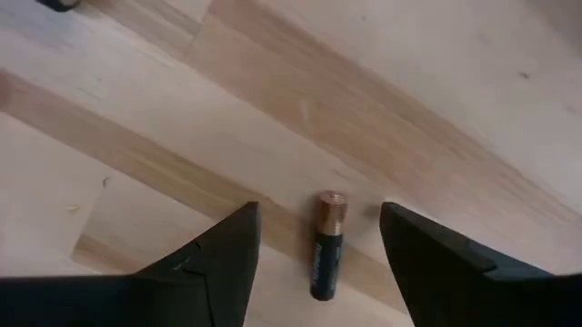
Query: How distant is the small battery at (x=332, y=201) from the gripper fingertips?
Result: Estimated at 0.6 cm.
